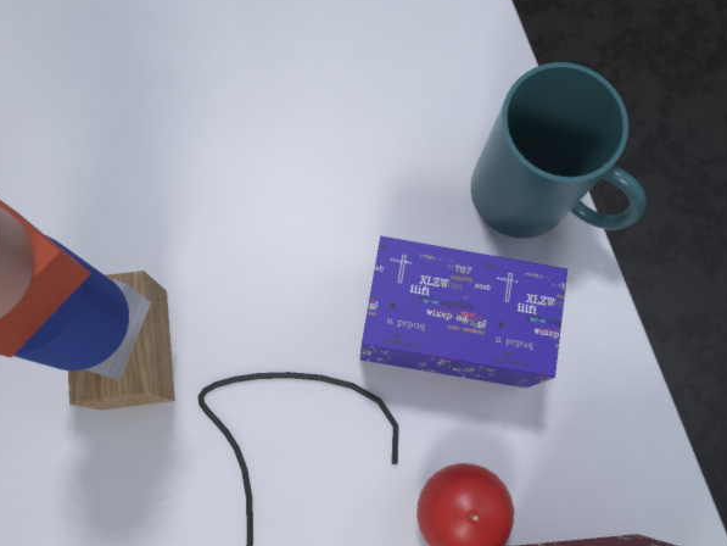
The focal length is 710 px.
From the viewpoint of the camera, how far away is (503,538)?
1.374 feet

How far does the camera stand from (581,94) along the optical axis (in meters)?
0.444

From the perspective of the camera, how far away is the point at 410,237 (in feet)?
1.682

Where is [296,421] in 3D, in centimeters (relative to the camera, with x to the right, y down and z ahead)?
(-4.5, 10.0, 48.0)

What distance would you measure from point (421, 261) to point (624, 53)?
1.096 metres

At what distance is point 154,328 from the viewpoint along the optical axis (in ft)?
1.477

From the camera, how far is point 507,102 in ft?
1.370

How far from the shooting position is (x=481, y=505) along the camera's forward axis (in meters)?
0.415

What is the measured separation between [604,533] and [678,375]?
0.823 meters

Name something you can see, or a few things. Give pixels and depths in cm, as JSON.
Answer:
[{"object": "mug", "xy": [557, 140], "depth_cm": 50.6}]

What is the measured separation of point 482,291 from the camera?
42.8 cm

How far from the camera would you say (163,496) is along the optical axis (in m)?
0.466

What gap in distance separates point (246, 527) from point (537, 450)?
201 mm

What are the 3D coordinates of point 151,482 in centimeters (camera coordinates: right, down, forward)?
(-13.8, 13.7, 46.9)

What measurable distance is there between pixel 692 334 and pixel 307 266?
94.1cm
